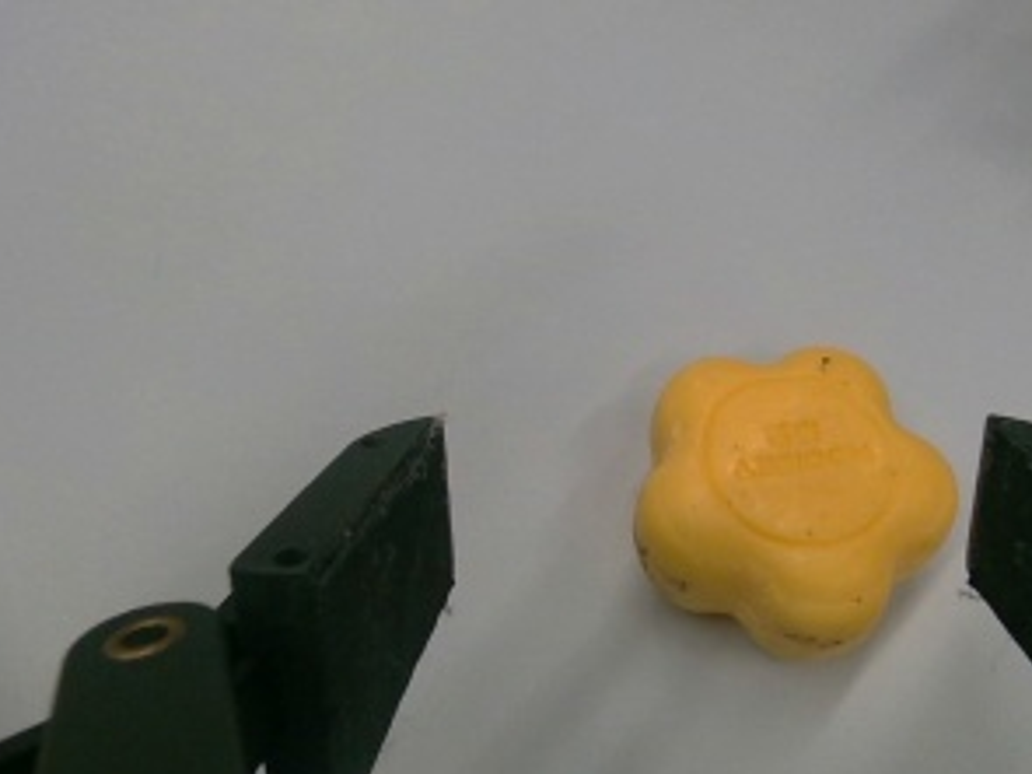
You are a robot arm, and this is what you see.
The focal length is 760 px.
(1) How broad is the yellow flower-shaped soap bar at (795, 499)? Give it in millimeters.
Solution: 58 millimeters
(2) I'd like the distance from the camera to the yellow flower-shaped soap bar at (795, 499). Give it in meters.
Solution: 0.141 meters
